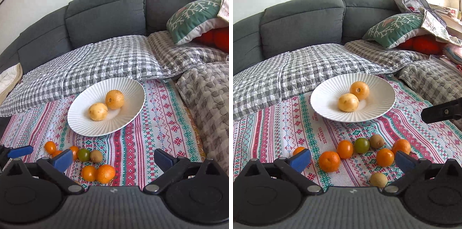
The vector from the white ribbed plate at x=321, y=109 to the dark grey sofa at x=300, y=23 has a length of 0.73 m.
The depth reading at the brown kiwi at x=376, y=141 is 0.24 m.
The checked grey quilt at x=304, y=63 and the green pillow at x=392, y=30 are 0.41 m apart.
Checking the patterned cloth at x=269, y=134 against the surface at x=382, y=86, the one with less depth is the patterned cloth at x=269, y=134.
